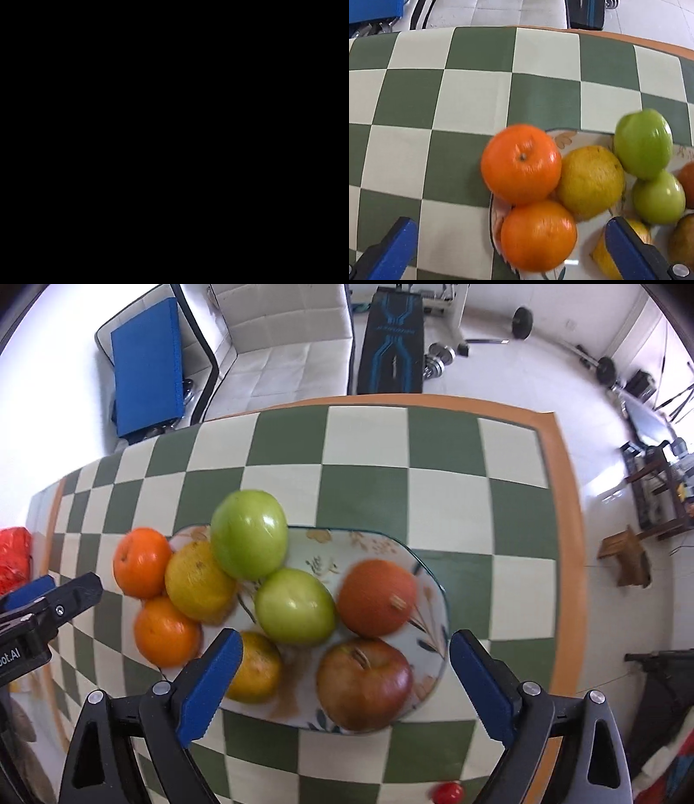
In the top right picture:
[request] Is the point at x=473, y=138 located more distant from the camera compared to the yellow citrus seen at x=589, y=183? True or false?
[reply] true
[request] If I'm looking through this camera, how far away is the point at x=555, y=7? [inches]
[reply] Around 26.2 in.
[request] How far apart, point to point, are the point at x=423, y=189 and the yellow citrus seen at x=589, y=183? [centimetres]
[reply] Approximately 16.4 cm.
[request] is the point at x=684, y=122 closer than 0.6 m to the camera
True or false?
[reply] true
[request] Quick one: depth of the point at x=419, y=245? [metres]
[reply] The depth is 0.220 m.
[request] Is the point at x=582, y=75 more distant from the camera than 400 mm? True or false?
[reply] false
